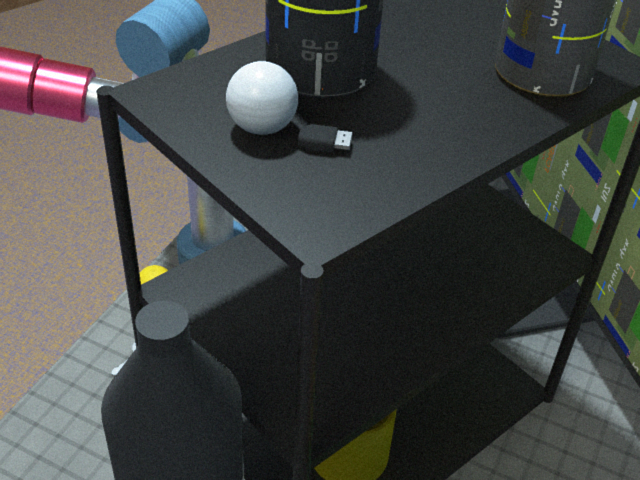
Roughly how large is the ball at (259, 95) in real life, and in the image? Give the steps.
Physical size ≈ 4.1 cm
Edges: (236, 72), (287, 123)
Size in pixels = √((287 − 236)² + (123 − 72)²) = 72 px
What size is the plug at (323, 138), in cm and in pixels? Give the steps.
Physical size ≈ 3.0 cm
Edges: (299, 135), (350, 142)
Size in pixels = √((350 − 299)² + (142 − 135)²) = 51 px
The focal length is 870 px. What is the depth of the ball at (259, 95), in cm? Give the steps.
Distance = focal length × physical size ÷ size in pixels = 870 × 4.1 ÷ 72 = 49.5 cm
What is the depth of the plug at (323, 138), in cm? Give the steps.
Distance = focal length × physical size ÷ size in pixels = 870 × 3.0 ÷ 51 = 51.2 cm
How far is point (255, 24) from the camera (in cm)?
322.7
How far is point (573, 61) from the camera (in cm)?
54.6
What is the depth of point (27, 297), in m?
2.17
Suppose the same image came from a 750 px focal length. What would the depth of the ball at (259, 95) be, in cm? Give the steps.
Distance = focal length × physical size ÷ size in pixels = 750 × 4.1 ÷ 72 = 42.7 cm
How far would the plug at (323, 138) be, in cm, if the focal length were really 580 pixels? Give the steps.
Distance = focal length × physical size ÷ size in pixels = 580 × 3.0 ÷ 51 = 34.1 cm
